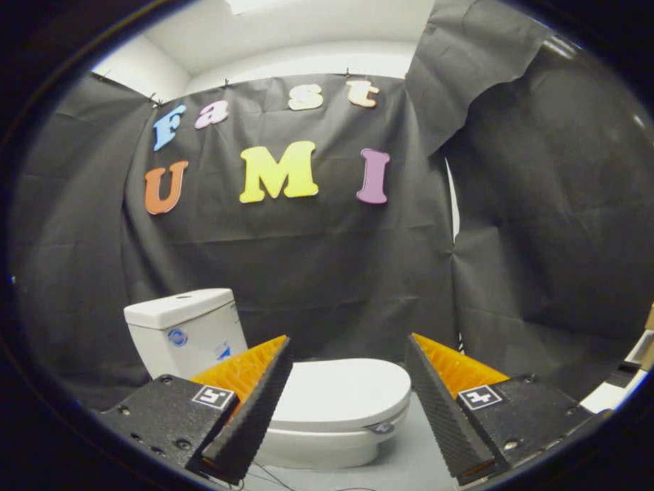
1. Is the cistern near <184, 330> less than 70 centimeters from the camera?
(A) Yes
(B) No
A
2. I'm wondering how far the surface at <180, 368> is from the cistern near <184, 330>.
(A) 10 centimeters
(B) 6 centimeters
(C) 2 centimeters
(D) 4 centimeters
A
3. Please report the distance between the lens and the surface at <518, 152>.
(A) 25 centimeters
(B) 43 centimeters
B
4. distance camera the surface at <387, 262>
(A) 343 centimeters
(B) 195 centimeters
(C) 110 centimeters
C
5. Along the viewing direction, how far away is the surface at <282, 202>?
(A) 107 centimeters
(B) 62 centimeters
A
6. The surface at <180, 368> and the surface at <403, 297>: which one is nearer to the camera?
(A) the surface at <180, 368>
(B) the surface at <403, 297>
A
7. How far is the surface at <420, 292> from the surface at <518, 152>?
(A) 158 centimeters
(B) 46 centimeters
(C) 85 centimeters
C
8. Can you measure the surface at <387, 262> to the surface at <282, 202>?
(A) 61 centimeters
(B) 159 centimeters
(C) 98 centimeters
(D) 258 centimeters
A
